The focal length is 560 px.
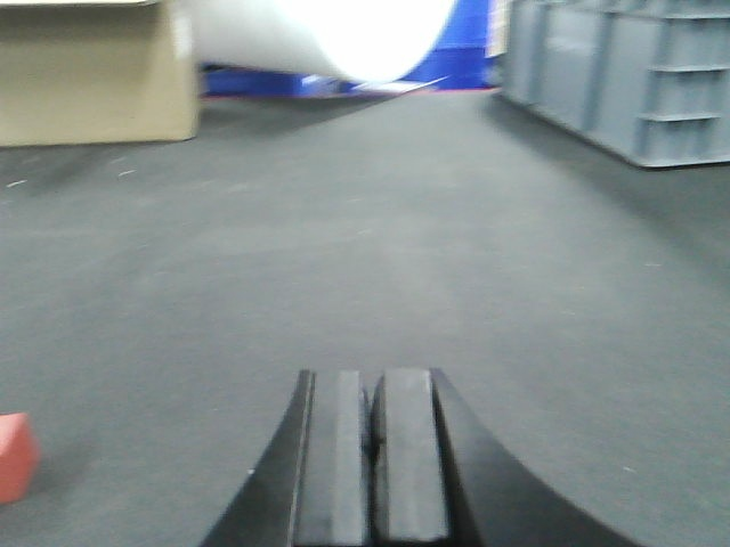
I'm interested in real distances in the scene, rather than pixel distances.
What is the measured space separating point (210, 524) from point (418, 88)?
4.144ft

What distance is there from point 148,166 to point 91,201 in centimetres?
14.4

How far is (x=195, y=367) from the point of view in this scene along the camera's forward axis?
0.429 meters

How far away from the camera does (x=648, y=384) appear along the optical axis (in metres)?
0.399

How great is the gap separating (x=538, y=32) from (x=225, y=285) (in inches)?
32.20

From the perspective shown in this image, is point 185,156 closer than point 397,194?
No

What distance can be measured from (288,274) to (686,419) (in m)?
0.350

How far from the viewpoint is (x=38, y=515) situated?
312 mm

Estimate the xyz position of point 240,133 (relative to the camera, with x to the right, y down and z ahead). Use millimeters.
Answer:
(-224, -217, 1021)

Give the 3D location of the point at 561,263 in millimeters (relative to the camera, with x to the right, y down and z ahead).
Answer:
(194, 10, 559)

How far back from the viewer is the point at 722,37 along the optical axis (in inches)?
28.20

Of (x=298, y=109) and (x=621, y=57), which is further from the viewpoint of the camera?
(x=298, y=109)

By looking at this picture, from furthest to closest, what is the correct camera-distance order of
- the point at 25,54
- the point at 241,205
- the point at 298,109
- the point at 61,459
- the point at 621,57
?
the point at 298,109
the point at 25,54
the point at 621,57
the point at 241,205
the point at 61,459

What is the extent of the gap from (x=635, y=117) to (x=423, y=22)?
0.586 metres

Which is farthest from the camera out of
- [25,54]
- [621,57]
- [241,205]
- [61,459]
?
[25,54]

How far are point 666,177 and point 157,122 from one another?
79.3 cm

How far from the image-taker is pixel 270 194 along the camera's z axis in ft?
2.473

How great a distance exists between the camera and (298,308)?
49.9cm

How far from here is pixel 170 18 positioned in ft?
2.980

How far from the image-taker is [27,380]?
421 mm

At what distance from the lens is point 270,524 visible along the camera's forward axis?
0.070 m

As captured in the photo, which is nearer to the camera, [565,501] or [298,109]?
[565,501]

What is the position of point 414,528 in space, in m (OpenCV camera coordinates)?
(0.007, 0.036, 0.074)
